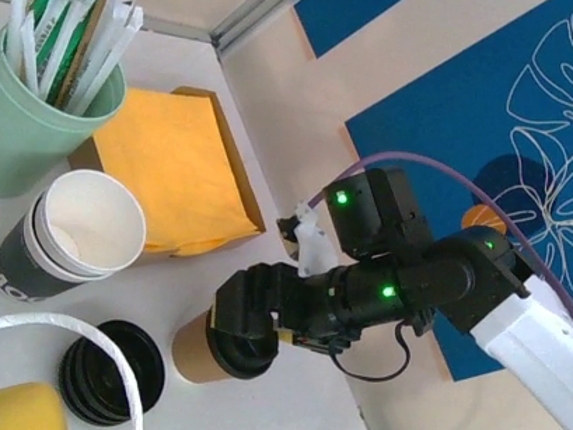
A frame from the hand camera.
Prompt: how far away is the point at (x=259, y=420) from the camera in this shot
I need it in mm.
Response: ~662 millimeters

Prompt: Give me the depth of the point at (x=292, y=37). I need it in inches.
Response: ~34.8 inches

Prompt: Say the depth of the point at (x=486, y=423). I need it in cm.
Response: ~75.6 centimeters

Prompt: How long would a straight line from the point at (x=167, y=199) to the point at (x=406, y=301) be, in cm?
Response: ~33.1 centimeters

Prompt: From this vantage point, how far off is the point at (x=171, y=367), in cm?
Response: ~60.5 centimeters

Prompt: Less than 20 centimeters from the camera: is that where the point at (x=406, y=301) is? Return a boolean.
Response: false

